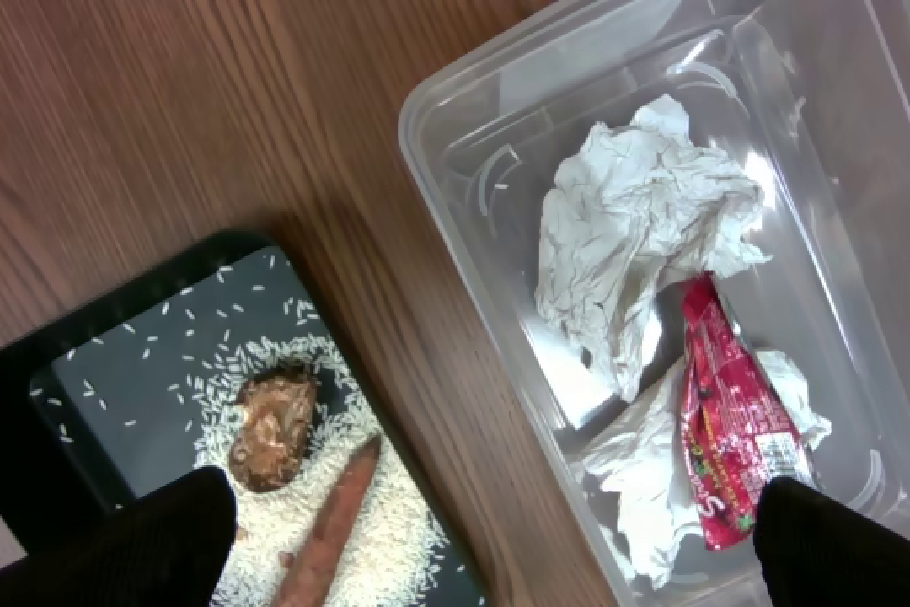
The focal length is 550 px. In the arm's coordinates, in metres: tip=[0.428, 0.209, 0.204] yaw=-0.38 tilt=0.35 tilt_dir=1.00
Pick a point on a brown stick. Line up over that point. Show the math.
Brown stick: pixel (310, 579)
Where the gripper would land: (469, 322)
Error right in the image ≈ -0.083 m
Error up in the image ≈ -0.133 m
Image right, in the arm's axes = (cos(yaw), sin(yaw)) = (cos(-0.38), sin(-0.38)) = (0.929, -0.371)
Image up, in the arm's axes = (-sin(yaw), cos(yaw)) = (0.371, 0.929)
Move = error right × image right + error up × image up = -0.083 × (0.929, -0.371) + (-0.133) × (0.371, 0.929) = (-0.126, -0.093) m
Goal = tip + move = (0.428, 0.209) + (-0.126, -0.093) = (0.302, 0.116) m
Distance to move = √((-0.126)² + (-0.093)²) = 0.157 m
Lined up already (within 0.02 m)? 0.157 ≥ 0.02, so no
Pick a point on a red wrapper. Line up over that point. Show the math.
Red wrapper: pixel (737, 429)
Where the gripper would land: (469, 322)
Error right in the image ≈ 0.133 m
Error up in the image ≈ -0.047 m
Image right, in the arm's axes = (cos(yaw), sin(yaw)) = (cos(-0.38), sin(-0.38)) = (0.929, -0.371)
Image up, in the arm's axes = (-sin(yaw), cos(yaw)) = (0.371, 0.929)
Move = error right × image right + error up × image up = 0.133 × (0.929, -0.371) + (-0.047) × (0.371, 0.929) = (0.106, -0.093) m
Goal = tip + move = (0.428, 0.209) + (0.106, -0.093) = (0.534, 0.116) m
Distance to move = √(0.106² + (-0.093)²) = 0.141 m
Lined up already (within 0.02 m)? 0.141 ≥ 0.02, so no
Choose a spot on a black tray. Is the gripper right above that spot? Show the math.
Black tray: pixel (54, 483)
Where the gripper would land: (469, 322)
Error right in the image ≈ -0.226 m
Error up in the image ≈ -0.089 m
Image right, in the arm's axes = (cos(yaw), sin(yaw)) = (cos(-0.38), sin(-0.38)) = (0.929, -0.371)
Image up, in the arm's axes = (-sin(yaw), cos(yaw)) = (0.371, 0.929)
Move = error right × image right + error up × image up = -0.226 × (0.929, -0.371) + (-0.089) × (0.371, 0.929) = (-0.243, 0.001) m
Goal = tip + move = (0.428, 0.209) + (-0.243, 0.001) = (0.185, 0.210) m
Distance to move = √((-0.243)² + 0.001²) = 0.243 m
Lined up (within 0.02 m)? 0.243 ≥ 0.02, so no
